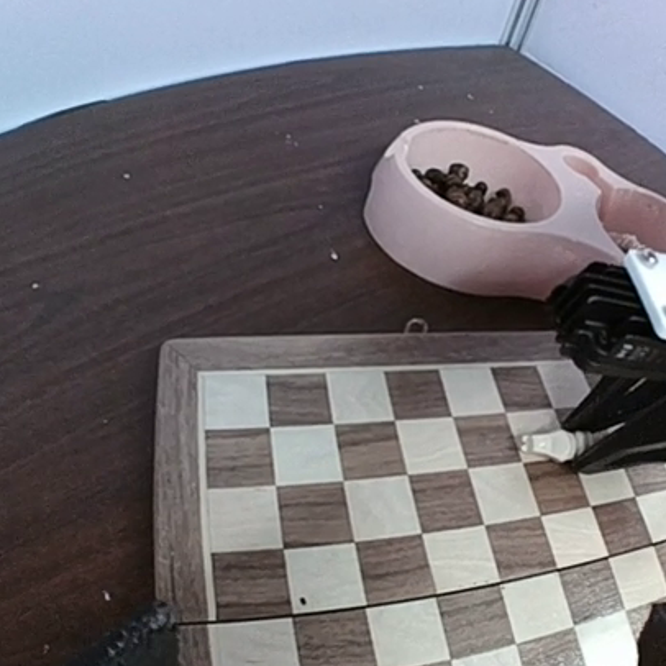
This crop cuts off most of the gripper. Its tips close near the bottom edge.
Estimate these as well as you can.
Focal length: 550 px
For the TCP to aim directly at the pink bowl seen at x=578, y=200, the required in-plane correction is 126 mm to the right and 32 mm up.
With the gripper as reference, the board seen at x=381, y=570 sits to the left.
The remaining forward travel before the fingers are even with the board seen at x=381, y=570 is 102 mm.
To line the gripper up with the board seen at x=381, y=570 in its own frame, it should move 12 mm to the left and 88 mm down.
